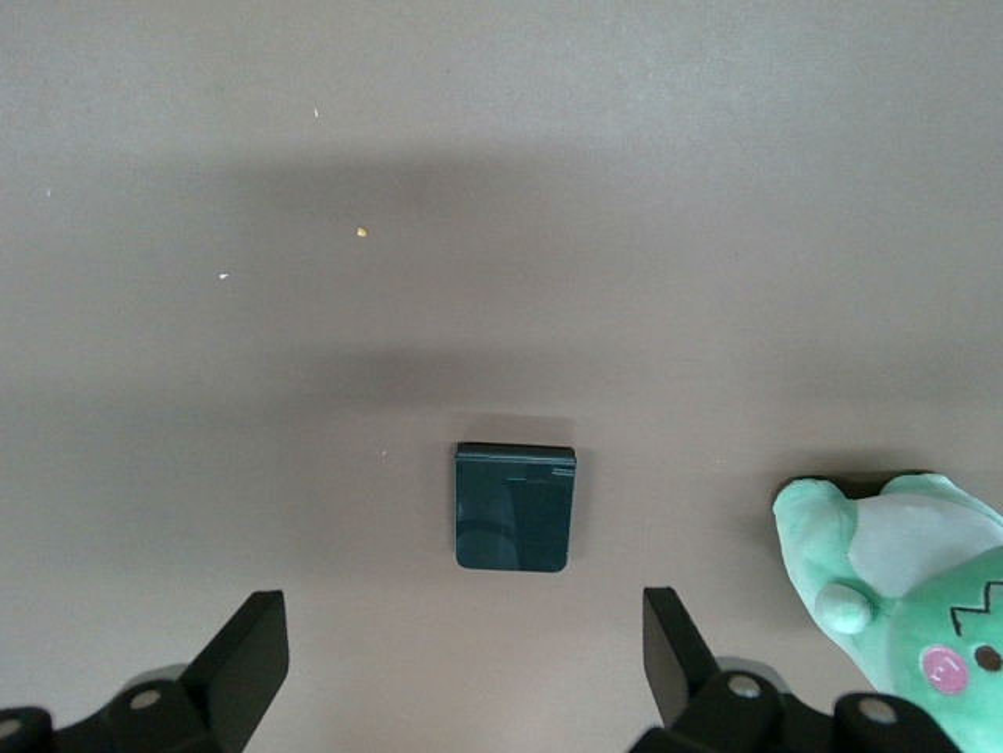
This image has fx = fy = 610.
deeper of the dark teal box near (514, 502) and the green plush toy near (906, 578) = the dark teal box
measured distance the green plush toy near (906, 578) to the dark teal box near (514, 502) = 20 cm
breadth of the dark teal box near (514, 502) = 7 cm
